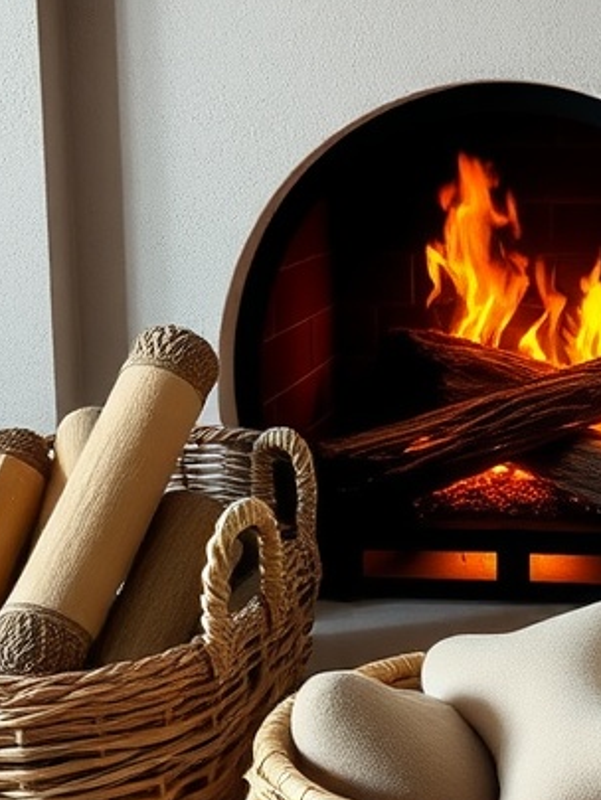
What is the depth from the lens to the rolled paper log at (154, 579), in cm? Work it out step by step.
Opposite edges: (205, 494), (129, 662)
Actual size parallel to the image plane ≈ 16.7 cm
Apparent size = √((205 - 129)² + (662 - 494)²) = 184 px
Focal length ≈ 1640 px
Distance = focal length × actual size / apparent size = 1640 × 16.7 / 184 = 148.8 cm
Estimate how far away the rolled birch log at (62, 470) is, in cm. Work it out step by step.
Opposite edges: (96, 406), (33, 541)
Actual size parallel to the image plane ≈ 14.8 cm
Apparent size = √((96 - 33)² + (541 - 406)²) = 149 px
Distance = focal length × actual size / apparent size = 1640 × 14.8 / 149 = 162.9 cm
